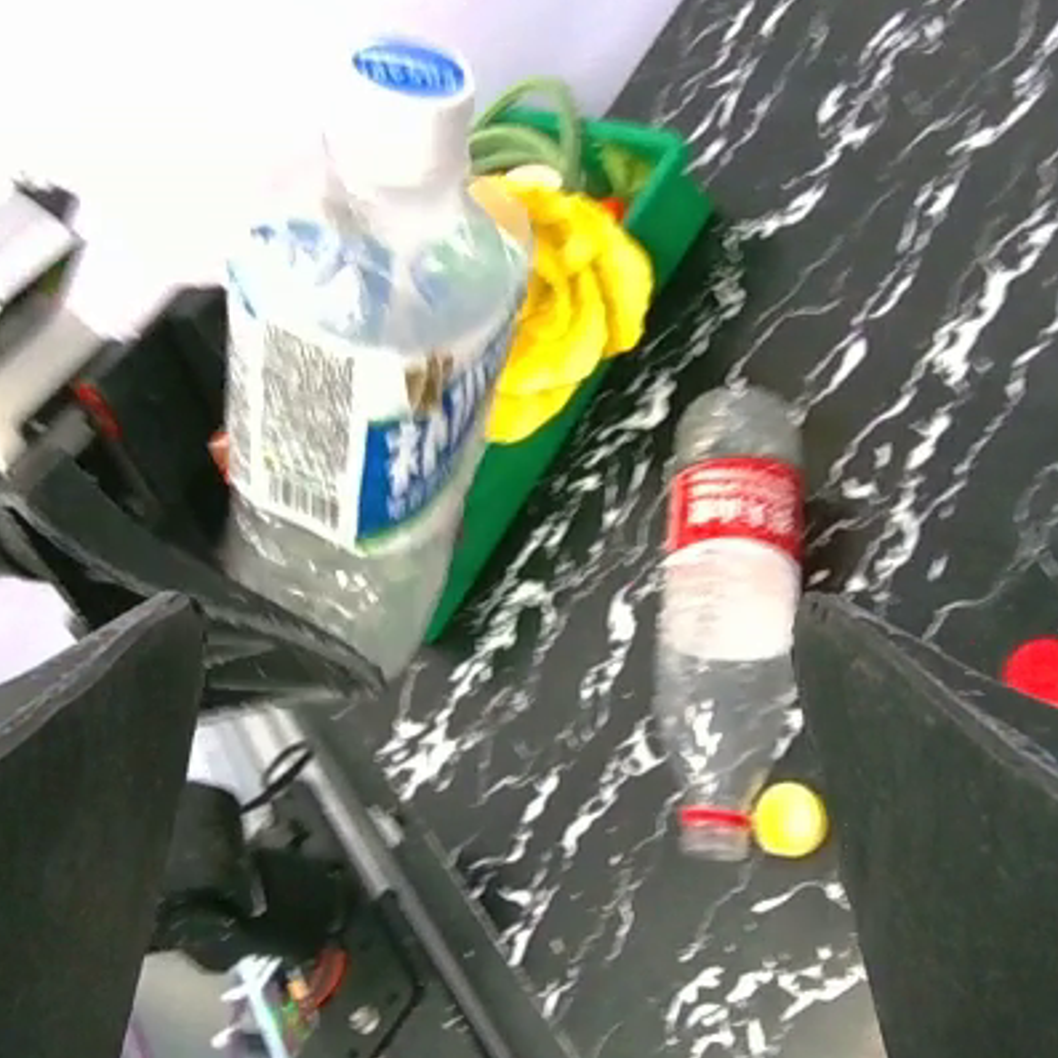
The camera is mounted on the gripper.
the held bottle located at (361, 366) physical width: 6.7 centimetres
nearer of the held bottle located at (361, 366) and the red-labelled bottle located at (734, 555): the held bottle
